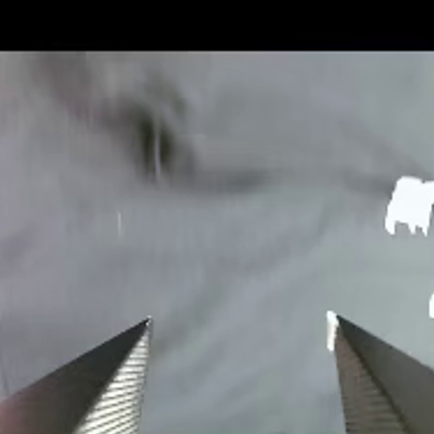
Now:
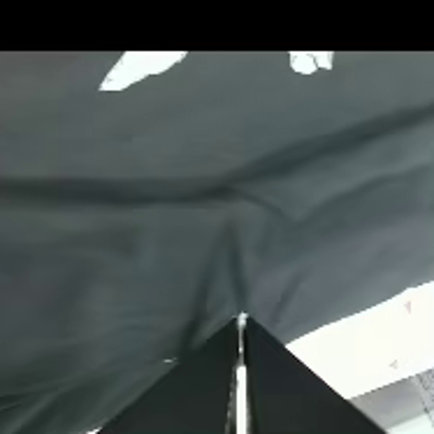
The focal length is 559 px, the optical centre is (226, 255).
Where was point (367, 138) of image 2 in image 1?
out of view
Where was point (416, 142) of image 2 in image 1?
out of view
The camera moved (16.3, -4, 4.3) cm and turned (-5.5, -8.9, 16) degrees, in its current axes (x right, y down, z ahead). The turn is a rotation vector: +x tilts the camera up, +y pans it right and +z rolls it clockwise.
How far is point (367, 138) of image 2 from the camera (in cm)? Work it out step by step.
Match in image 1: out of view, so can't triangulate
Estimated depth: about 30.1 cm
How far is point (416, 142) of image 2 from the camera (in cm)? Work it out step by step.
Match in image 1: out of view, so can't triangulate
Estimated depth: about 31.4 cm
